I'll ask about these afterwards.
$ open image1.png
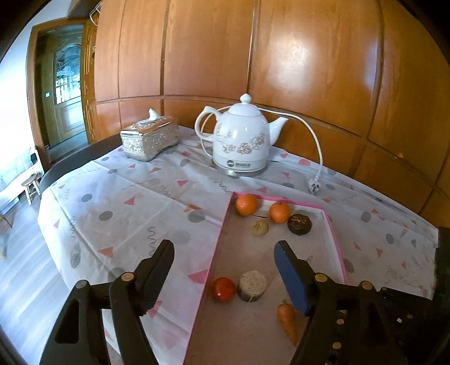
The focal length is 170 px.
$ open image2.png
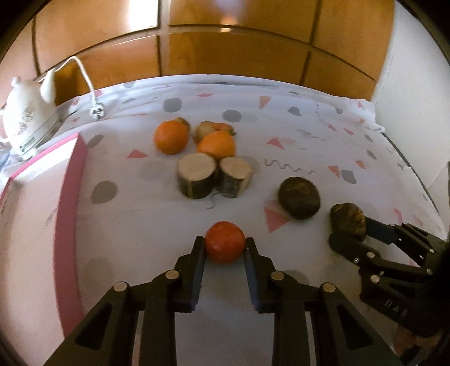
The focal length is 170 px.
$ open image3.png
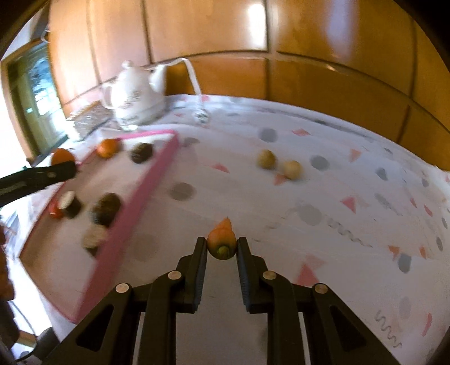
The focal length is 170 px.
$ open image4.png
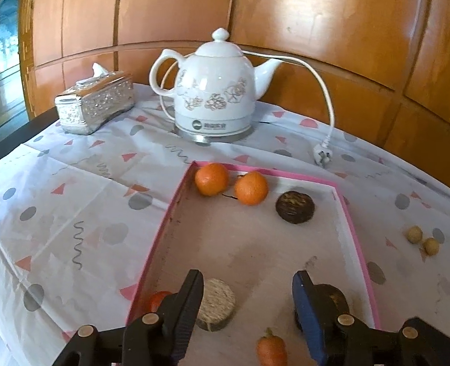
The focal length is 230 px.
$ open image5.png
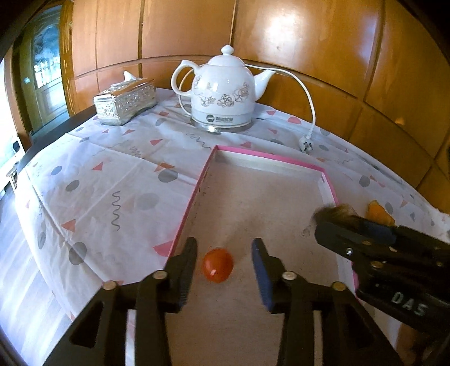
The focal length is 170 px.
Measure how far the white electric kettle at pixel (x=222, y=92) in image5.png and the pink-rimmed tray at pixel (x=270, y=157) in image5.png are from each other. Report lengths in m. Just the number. 0.164
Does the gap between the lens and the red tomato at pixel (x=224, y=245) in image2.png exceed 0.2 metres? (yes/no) No.
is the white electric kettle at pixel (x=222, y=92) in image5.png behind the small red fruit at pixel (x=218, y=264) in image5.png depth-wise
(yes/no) Yes.
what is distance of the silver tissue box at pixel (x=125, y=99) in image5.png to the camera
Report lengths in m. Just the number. 0.344
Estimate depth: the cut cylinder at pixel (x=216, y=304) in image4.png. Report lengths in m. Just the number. 0.140
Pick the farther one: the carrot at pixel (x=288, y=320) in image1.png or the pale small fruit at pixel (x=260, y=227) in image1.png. pale small fruit
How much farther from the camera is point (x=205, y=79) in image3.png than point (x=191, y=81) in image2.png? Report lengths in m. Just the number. 0.068
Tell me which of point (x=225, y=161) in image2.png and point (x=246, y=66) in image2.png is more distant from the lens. point (x=246, y=66) in image2.png
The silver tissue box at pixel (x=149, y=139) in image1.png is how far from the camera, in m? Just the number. 0.443
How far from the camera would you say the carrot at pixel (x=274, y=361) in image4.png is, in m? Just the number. 0.114
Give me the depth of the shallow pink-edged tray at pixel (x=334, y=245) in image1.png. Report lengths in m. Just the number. 0.229
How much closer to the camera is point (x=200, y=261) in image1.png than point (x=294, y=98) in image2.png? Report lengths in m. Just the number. 0.056
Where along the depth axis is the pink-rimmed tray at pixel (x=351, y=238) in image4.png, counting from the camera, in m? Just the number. 0.200
